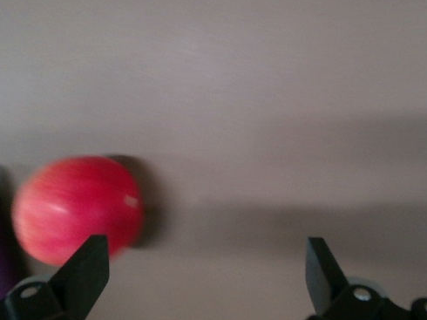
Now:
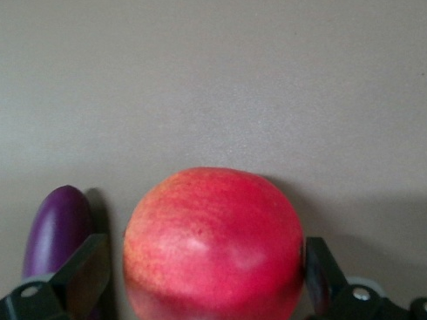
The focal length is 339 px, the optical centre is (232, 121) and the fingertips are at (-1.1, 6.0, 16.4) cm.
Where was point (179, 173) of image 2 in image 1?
[47, 166]
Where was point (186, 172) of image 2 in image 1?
[51, 165]
